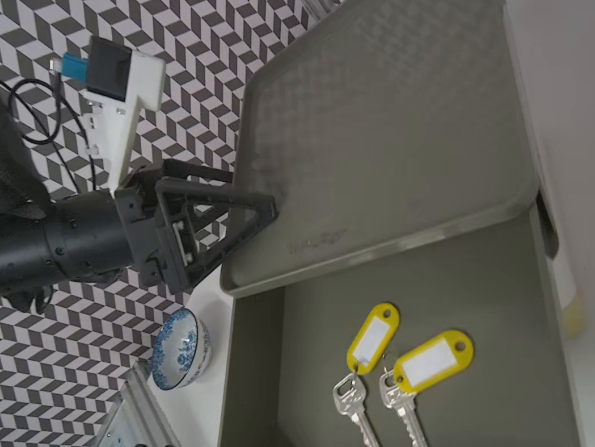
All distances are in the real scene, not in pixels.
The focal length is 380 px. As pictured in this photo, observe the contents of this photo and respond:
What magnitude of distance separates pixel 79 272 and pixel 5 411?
54.6 cm

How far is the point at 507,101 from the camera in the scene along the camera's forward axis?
191mm

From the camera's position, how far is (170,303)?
2.355 feet

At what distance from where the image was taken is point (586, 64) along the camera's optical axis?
0.413m

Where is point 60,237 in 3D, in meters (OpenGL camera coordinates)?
(-0.163, -0.009, -0.244)

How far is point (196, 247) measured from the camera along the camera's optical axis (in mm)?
255

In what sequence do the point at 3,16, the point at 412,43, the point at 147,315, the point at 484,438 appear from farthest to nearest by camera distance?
1. the point at 147,315
2. the point at 3,16
3. the point at 412,43
4. the point at 484,438

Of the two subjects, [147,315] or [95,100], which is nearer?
[95,100]

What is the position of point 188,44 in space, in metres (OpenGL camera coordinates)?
(-0.183, 0.269, -0.640)

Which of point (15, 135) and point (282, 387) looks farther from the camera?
point (282, 387)

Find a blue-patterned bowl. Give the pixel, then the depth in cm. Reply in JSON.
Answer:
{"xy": [181, 355], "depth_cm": 56.5}

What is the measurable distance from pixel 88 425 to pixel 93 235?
62.8 centimetres

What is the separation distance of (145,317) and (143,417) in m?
0.172

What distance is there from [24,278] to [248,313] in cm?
16.3

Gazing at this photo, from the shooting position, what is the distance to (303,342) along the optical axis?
281 mm

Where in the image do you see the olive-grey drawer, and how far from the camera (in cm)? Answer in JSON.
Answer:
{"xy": [493, 394], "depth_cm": 19.8}

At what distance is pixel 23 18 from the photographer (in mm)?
496

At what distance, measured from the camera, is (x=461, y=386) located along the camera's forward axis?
0.208 metres

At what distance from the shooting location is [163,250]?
241 millimetres
